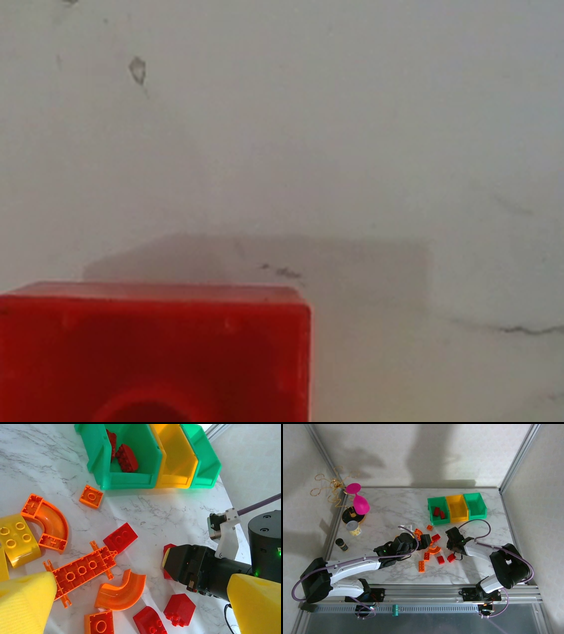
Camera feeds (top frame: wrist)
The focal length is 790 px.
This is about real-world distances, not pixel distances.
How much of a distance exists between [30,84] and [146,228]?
0.024 m

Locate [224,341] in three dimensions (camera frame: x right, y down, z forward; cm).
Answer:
(-0.6, 1.3, 7.7)

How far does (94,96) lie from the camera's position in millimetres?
99

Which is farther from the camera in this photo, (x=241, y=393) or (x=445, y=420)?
(x=445, y=420)

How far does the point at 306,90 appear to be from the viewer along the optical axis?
3.91 inches

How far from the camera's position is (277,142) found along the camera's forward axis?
9.9cm

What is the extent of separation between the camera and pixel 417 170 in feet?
0.326

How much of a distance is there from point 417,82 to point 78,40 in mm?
43

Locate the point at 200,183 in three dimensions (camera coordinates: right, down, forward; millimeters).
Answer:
(-10, -3, 99)

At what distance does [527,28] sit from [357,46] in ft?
0.065

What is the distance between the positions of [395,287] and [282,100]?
1.06 inches

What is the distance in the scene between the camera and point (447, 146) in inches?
3.91

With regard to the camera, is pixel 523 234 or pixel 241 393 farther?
pixel 523 234

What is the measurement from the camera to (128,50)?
99 millimetres

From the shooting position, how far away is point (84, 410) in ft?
0.247

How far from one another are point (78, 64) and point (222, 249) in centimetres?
3.0

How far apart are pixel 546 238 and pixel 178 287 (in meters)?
0.044

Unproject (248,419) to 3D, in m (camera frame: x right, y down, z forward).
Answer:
(-0.003, 0.020, 0.077)

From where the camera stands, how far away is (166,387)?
0.243ft

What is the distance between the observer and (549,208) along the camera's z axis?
0.099 m
